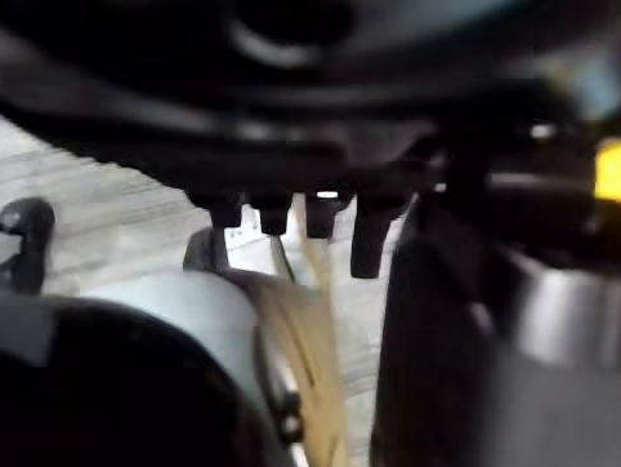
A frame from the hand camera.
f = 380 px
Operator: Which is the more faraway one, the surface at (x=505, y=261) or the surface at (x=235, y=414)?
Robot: the surface at (x=235, y=414)
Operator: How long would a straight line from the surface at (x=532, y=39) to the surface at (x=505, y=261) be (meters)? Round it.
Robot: 0.02 m
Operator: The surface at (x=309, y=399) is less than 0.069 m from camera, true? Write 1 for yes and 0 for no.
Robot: 0
